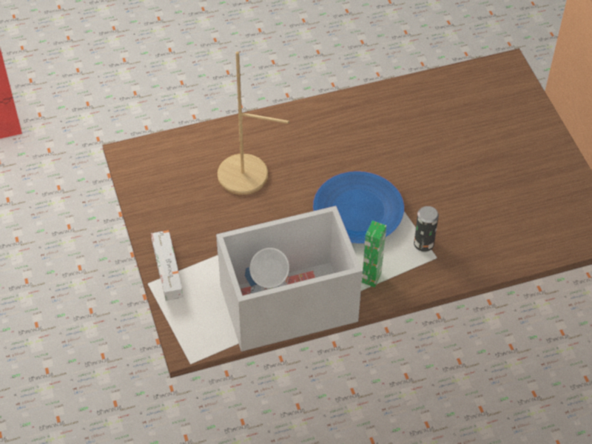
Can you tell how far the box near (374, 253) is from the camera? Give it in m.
3.07 m
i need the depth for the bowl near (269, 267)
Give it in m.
3.04 m
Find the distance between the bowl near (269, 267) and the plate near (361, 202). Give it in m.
0.42 m
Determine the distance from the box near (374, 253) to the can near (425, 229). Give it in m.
0.18 m
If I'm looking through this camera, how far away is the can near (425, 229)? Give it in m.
3.17 m
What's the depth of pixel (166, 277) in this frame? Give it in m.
3.15 m
